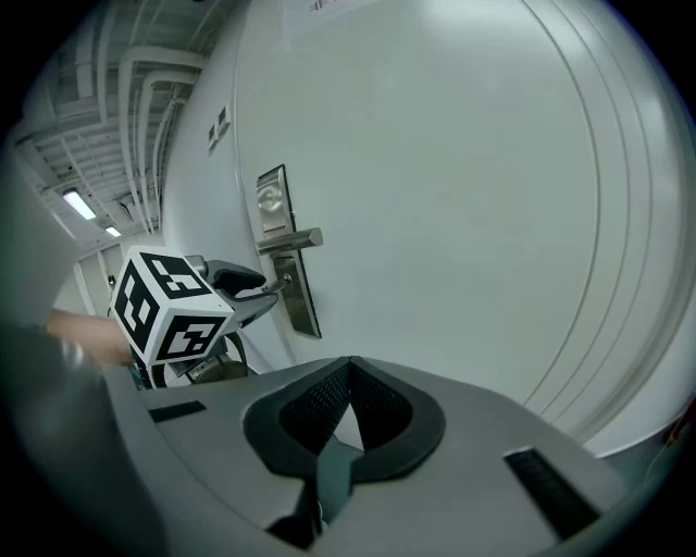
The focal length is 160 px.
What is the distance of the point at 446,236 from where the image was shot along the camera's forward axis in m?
0.168

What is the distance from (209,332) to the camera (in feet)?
0.356

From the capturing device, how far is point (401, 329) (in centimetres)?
23.2

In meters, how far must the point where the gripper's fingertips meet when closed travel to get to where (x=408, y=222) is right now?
0.158

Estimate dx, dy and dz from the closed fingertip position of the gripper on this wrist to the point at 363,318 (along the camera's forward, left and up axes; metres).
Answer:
(0.151, -0.028, -0.012)

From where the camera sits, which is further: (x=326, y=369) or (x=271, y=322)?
(x=271, y=322)

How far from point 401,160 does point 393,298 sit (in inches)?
6.90

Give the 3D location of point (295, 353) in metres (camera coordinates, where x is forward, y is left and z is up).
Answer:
(0.406, 0.150, -0.203)

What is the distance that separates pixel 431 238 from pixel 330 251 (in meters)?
0.141

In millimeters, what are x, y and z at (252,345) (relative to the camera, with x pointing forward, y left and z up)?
(773, 533, -368)

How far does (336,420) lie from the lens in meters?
0.084

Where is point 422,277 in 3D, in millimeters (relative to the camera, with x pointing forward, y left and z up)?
(196, -90, 0)

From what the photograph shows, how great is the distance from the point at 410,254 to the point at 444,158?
117mm

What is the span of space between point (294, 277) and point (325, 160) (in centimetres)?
19.5

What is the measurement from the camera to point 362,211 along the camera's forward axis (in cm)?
19.9

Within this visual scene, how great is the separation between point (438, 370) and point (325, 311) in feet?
0.715

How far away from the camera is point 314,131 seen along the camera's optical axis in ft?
0.596

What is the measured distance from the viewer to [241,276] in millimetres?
215

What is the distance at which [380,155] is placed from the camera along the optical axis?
16.5 centimetres

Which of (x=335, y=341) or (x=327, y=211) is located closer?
(x=327, y=211)

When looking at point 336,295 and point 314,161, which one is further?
point 336,295

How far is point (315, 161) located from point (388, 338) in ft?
0.947

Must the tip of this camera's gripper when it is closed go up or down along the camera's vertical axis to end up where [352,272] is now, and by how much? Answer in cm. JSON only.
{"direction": "up", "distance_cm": 6.1}

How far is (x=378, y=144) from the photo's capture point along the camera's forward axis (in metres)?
0.160

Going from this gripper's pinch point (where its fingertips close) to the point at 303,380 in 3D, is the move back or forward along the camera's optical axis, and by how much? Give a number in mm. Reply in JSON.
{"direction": "back", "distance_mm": 33}

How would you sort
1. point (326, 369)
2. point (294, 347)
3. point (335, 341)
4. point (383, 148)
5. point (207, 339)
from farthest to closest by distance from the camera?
point (294, 347) > point (335, 341) > point (383, 148) > point (207, 339) > point (326, 369)

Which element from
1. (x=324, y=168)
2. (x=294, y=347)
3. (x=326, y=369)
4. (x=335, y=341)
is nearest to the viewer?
(x=326, y=369)
